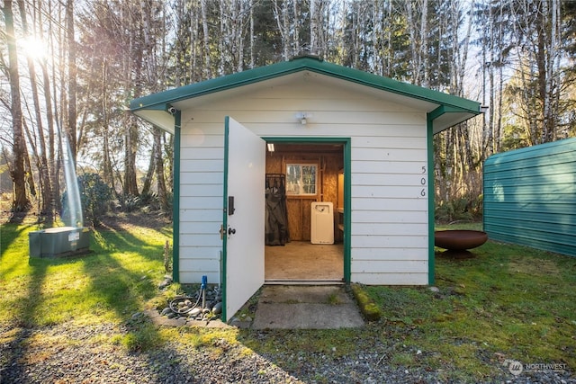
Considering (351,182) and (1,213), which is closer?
(351,182)

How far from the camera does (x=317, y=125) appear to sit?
144 inches

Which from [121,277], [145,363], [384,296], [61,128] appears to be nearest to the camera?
[145,363]

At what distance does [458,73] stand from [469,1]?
2821 millimetres

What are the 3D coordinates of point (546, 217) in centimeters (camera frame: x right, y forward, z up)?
(507, 543, -49)

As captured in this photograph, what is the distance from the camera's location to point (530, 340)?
2.38 metres

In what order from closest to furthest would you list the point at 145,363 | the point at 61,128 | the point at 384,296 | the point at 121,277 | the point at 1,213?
the point at 145,363
the point at 384,296
the point at 121,277
the point at 1,213
the point at 61,128

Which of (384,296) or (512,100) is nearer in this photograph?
(384,296)

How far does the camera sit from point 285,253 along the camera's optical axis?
5.45 m

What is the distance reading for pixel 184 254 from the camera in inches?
143

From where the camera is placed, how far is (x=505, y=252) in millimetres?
5523

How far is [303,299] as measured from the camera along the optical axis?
3271mm

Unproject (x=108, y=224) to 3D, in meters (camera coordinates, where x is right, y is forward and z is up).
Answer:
(-5.26, 8.12, -0.95)

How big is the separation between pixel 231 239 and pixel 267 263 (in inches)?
80.2

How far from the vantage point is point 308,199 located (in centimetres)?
689

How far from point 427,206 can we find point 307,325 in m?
2.20

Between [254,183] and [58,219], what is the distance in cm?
787

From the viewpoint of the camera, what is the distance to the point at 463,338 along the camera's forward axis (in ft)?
7.93

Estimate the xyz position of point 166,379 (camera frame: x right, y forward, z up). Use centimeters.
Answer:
(-84, 192, -130)

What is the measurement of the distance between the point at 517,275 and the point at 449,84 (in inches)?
381

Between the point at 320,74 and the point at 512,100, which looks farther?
the point at 512,100

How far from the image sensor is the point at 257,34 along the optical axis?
41.0 ft

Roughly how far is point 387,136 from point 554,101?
8.53m
